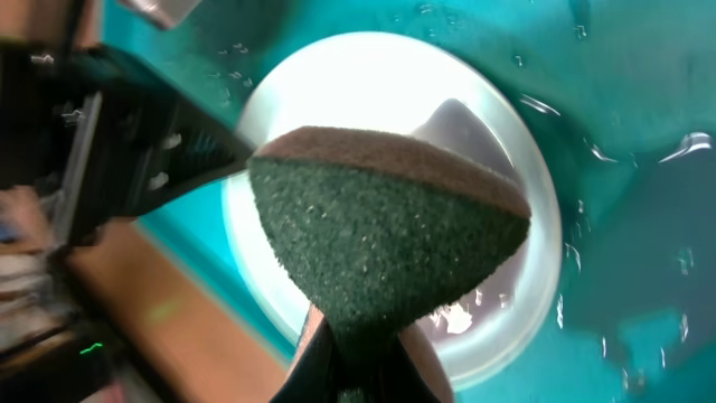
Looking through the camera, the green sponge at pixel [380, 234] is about 2.6 in away.
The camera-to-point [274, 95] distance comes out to 8.2 in.
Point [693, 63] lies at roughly 5.0 in from the camera.
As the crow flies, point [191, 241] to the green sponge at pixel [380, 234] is 10.5 in.
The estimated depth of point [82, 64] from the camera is 4.8 in.
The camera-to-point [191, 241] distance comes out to 11.6 in.
